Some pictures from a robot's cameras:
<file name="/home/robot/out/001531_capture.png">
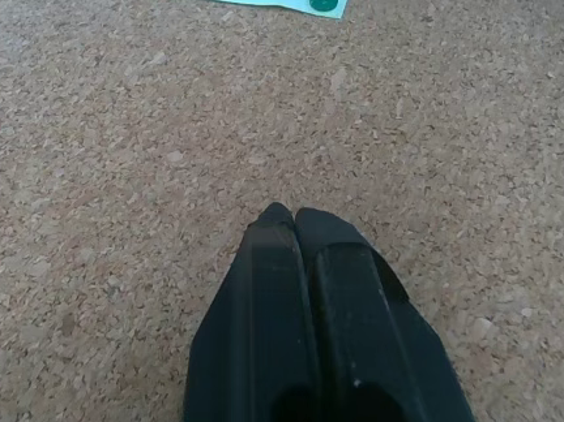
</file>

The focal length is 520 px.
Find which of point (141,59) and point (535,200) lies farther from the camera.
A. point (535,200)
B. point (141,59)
B. point (141,59)

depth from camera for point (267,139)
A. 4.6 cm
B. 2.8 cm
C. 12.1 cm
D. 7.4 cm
C. 12.1 cm

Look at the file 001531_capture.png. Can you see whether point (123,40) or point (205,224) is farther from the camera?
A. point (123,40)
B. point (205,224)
A. point (123,40)

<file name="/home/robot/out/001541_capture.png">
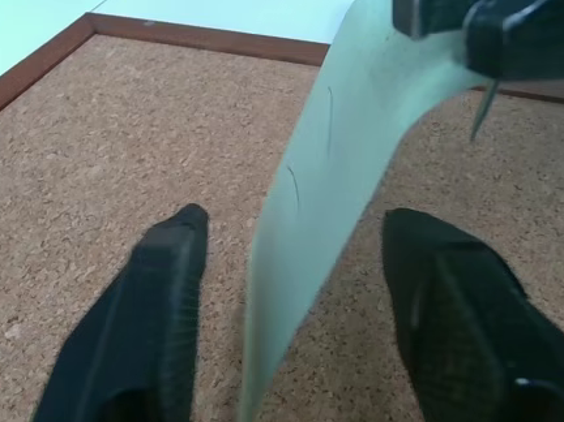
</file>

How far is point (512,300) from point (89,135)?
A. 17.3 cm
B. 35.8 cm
A. 17.3 cm

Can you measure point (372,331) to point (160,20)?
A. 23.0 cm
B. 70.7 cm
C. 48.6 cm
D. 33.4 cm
A. 23.0 cm

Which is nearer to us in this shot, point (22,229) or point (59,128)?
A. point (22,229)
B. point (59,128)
A. point (22,229)

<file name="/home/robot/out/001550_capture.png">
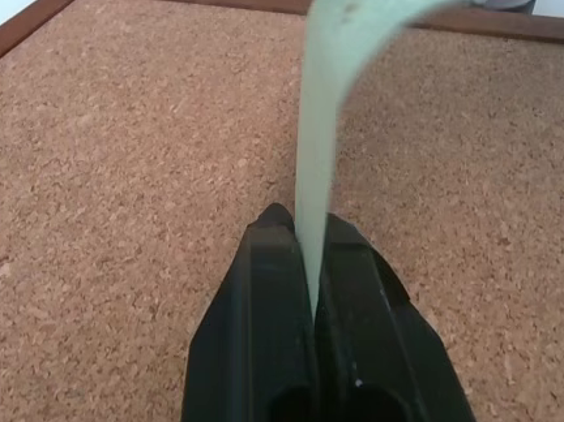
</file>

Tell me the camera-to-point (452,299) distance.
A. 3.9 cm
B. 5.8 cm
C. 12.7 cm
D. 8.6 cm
C. 12.7 cm

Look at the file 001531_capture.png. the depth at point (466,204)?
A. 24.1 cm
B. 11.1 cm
B. 11.1 cm

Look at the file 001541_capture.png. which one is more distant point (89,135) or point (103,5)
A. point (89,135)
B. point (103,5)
B. point (103,5)

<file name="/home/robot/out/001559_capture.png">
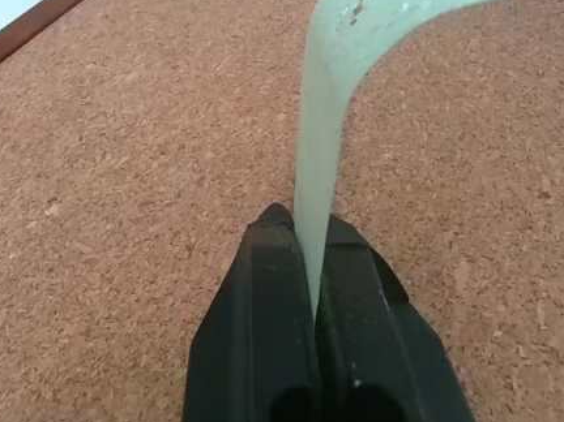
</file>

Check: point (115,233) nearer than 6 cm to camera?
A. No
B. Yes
A. No

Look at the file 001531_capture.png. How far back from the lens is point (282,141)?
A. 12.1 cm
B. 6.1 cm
A. 12.1 cm

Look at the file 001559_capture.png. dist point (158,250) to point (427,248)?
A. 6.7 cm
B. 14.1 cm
A. 6.7 cm

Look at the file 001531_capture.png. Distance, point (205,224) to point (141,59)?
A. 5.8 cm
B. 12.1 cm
A. 5.8 cm

